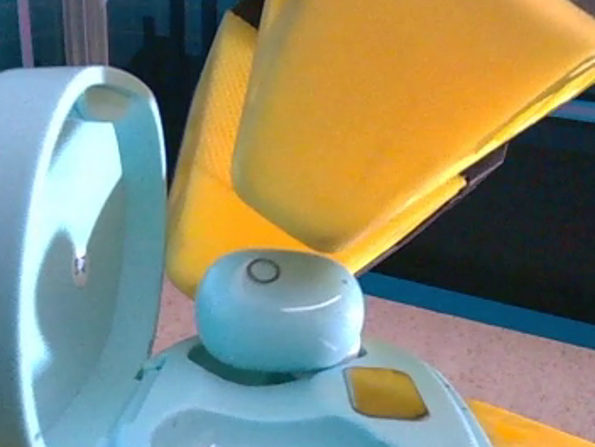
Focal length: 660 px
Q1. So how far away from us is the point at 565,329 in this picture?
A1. 0.67 m.

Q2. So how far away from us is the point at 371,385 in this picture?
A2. 0.08 m.

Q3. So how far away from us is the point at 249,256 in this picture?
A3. 0.08 m.

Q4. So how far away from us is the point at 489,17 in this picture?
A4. 0.07 m.

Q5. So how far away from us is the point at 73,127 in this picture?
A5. 0.07 m.

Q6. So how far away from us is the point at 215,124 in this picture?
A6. 0.11 m.

